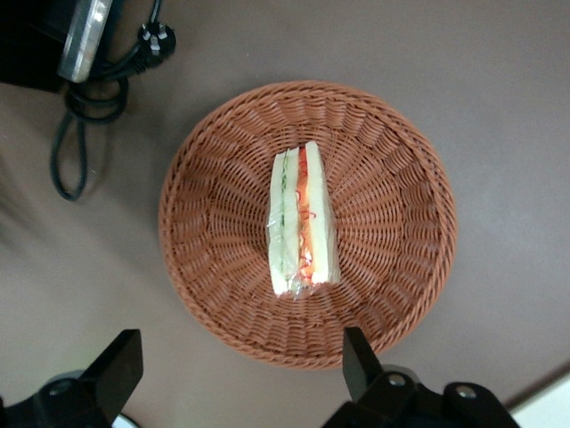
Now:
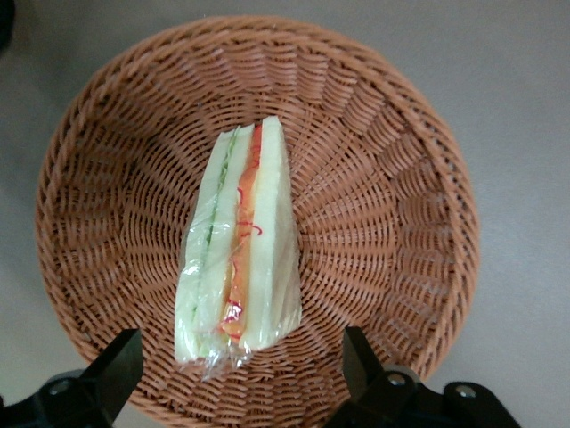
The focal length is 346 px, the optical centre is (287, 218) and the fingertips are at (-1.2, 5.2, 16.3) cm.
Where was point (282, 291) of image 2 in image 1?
[331, 253]
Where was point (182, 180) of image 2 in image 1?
[250, 188]
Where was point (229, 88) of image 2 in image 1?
[279, 124]
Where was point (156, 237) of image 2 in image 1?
[233, 230]
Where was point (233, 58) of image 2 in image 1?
[284, 106]
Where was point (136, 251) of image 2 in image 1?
[220, 242]
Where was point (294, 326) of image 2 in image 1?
[337, 280]
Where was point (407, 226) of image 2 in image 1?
[409, 206]
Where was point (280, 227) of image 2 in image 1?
[326, 213]
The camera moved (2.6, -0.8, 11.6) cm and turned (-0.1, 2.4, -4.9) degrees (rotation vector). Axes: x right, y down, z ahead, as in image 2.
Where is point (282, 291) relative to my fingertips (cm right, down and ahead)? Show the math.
Match in image 1: (331, 253)
Lens distortion: small
With the camera's turn undone = (331, 253) rotated by (0.1, -2.4, 4.9) degrees = (313, 255)
Disparity in y = 255 - 291 = -36 px
Pixels from centre = 255 - 218 = 37 px
Depth = (focal length · move down - pixels from centre · move ahead) / disparity = (346 · (-0.8) - 37 · 11.6) / (-36) = (-276.8 - 429.2) / (-36) = -706 / (-36) = 19.6 cm
Right of the camera = (x - centre x) · depth / focal length = (282 - 287) · 19.6 / 346 = -0.3 cm
Down from the camera = (y - centre y) · depth / focal length = (291 - 218) · 19.6 / 346 = 4.1 cm
Offset = (right, down, depth) - fingertips = (-0.3, 4.1, 19.6) - (-1.2, 5.2, 16.3) = (0.9, -1.1, 3.3) cm
If I closed now, would that point be between the fingertips? no
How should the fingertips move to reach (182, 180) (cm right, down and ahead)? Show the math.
Match in image 1: (250, 188)
Lens distortion: small
With the camera's turn undone = (250, 188) rotated by (0.1, -2.4, 4.9) degrees = (238, 184)
Disparity in x = 238 - 182 = 56 px
Pixels from centre = 238 - 287 = -49 px
Depth = (focal length · move right - pixels from centre · move ahead) / disparity = (346 · 2.6 - (-49) · 11.6) / 56 = (899.6 - (-568.4)) / 56 = 1468 / 56 = 26.2 cm
Right of the camera = (x - centre x) · depth / focal length = (182 - 287) · 26.2 / 346 = -8.0 cm
Down from the camera = (y - centre y) · depth / focal length = (180 - 218) · 26.2 / 346 = -2.9 cm
Offset = (right, down, depth) - fingertips = (-8.0, -2.9, 26.2) - (-1.2, 5.2, 16.3) = (-6.8, -8.1, 9.9) cm
If I closed now, would that point be between the fingertips? no
